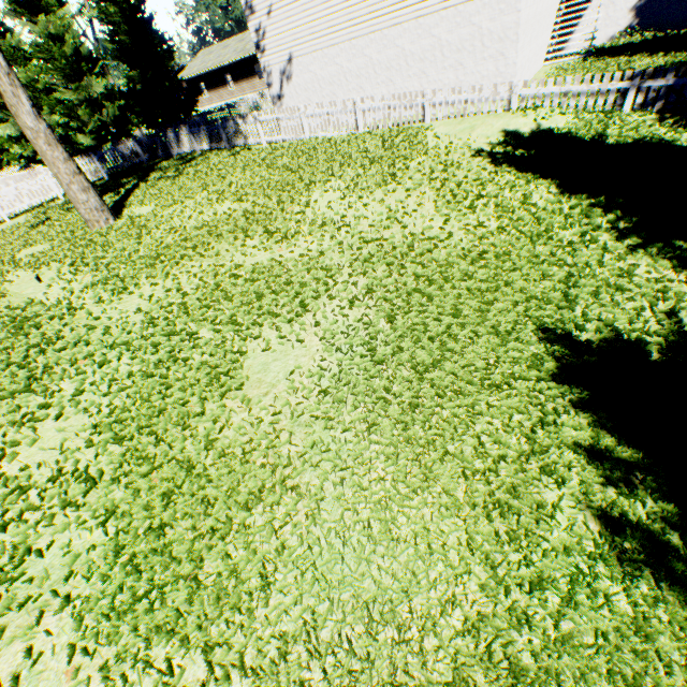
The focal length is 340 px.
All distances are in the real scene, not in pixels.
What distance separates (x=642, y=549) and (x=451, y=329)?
2.52 m

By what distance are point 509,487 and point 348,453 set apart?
139cm

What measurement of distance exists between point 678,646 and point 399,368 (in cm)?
273

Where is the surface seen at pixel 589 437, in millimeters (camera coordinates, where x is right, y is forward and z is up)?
(2206, 3076, -841)

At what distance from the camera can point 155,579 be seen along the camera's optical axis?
108 inches

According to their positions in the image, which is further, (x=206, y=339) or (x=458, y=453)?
(x=206, y=339)

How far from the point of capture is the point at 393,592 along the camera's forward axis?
245 centimetres

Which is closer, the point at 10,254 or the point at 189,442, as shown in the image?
the point at 189,442

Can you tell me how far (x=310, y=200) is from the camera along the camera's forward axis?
8047mm

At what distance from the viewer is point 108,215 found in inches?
418

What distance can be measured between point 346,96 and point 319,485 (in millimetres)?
15615

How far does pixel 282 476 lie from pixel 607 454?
111 inches

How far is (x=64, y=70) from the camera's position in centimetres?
2320

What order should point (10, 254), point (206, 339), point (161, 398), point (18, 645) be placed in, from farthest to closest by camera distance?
point (10, 254), point (206, 339), point (161, 398), point (18, 645)

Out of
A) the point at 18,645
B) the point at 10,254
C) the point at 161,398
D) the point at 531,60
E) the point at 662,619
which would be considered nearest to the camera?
the point at 662,619

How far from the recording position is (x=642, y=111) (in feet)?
26.9

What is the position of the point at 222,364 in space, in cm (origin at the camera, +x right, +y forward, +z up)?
(-152, 433, -26)

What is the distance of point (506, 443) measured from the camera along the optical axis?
3.07 metres

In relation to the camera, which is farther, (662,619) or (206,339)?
(206,339)

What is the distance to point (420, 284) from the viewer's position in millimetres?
4844

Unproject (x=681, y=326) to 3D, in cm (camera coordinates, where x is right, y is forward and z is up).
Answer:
(369, 375, 18)

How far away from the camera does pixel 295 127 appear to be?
14273 mm

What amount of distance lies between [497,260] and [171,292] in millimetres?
5466
